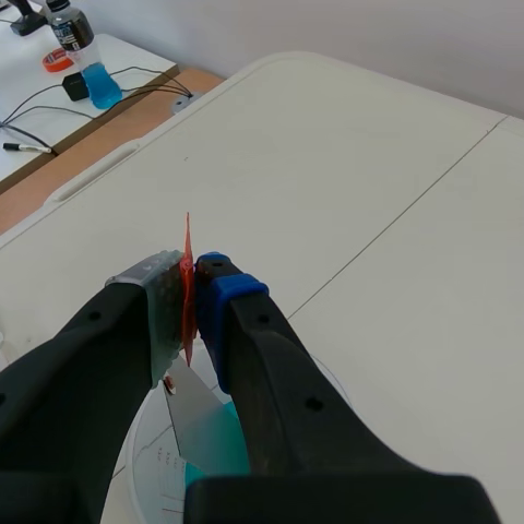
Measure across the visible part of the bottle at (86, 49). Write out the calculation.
Physical size: about 6.0 cm
Endpoints: (70, 58), (96, 44)
Apparent size = sqrt((96 - 70)^2 + (58 - 44)^2) = 30 px
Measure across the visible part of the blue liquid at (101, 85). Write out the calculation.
Physical size: about 5.6 cm
Endpoints: (89, 91), (113, 80)
Apparent size = sqrt((113 - 89)^2 + (91 - 80)^2) = 26 px
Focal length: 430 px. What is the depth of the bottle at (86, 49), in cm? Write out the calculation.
Depth = focal length * physical size / apparent size = 430 * 6.0 / 30 = 86.0 cm
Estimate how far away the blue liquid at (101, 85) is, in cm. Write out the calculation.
Depth = focal length * physical size / apparent size = 430 * 5.6 / 26 = 92.6 cm
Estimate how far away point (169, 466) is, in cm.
25.2
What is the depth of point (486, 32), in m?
0.449
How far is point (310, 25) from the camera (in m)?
0.634
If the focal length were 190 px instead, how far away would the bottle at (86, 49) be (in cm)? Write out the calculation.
Depth = focal length * physical size / apparent size = 190 * 6.0 / 30 = 38.0 cm
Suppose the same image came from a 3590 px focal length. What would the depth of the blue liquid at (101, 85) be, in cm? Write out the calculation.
Depth = focal length * physical size / apparent size = 3590 * 5.6 / 26 = 773.2 cm
